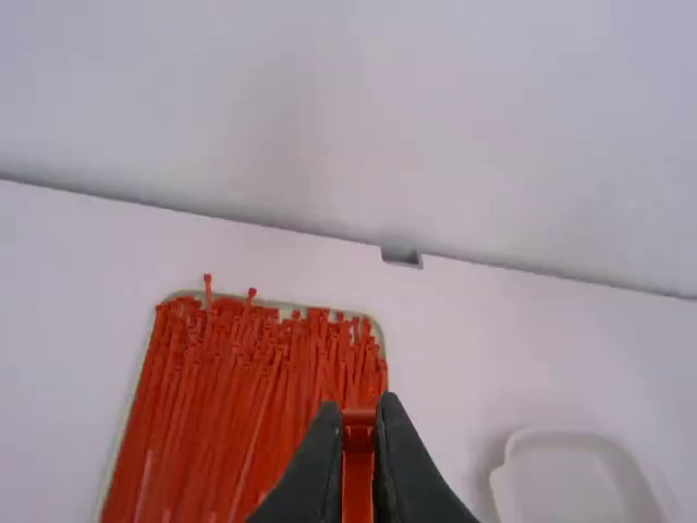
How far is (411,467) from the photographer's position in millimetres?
63

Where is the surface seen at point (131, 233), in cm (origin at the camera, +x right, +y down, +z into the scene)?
(-27.9, -3.9, 52.0)

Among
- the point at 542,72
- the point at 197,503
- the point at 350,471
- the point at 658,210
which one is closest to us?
the point at 350,471

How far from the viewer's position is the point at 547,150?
55.1 centimetres

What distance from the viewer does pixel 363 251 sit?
627 millimetres

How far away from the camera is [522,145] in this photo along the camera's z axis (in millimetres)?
542

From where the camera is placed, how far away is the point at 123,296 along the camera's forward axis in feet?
1.532

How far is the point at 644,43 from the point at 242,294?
0.526 m

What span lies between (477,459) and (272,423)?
0.773 feet

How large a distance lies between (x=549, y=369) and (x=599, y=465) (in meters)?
0.129

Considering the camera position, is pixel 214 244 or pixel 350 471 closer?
pixel 350 471

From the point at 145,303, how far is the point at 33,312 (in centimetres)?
10.3

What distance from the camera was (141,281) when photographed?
48.4cm

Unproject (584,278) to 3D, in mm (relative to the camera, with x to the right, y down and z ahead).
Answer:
(412, 23, 770)

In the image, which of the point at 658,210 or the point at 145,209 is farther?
the point at 658,210

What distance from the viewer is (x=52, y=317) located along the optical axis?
42.9cm

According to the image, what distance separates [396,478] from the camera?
0.062m
